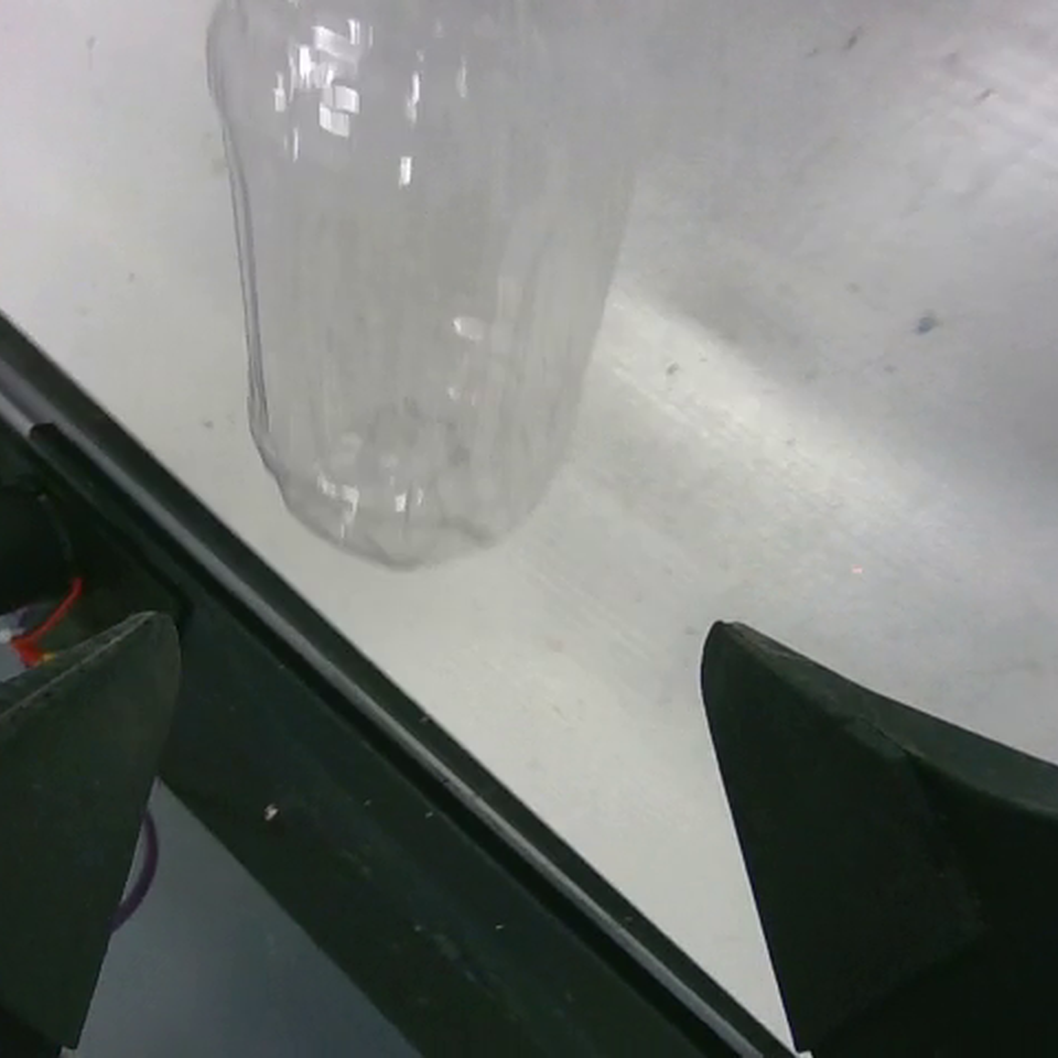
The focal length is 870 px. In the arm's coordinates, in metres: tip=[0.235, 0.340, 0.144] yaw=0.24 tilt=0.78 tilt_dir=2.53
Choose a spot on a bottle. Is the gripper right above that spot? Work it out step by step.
Bottle: at (428, 153)
Going straight down, the gripper lands at: (700, 471)
Offset right in the image: about -0.097 m
Offset up in the image: about 0.093 m
Image right, in the arm's axes = (cos(yaw), sin(yaw)) = (cos(0.24), sin(0.24)) = (0.971, 0.238)
Image up, in the arm's axes = (-sin(yaw), cos(yaw)) = (-0.238, 0.971)
Move = offset right * image right + offset up * image up = -0.097 * (0.971, 0.238) + 0.093 * (-0.238, 0.971) = (-0.116, 0.067) m
New position = tip + move = (0.235, 0.340) + (-0.116, 0.067) = (0.119, 0.407) m
Distance to move = sqrt((-0.116)^2 + 0.067^2) = 0.134 m
Lined up (within 0.02 m)? 0.134 >= 0.02, so no
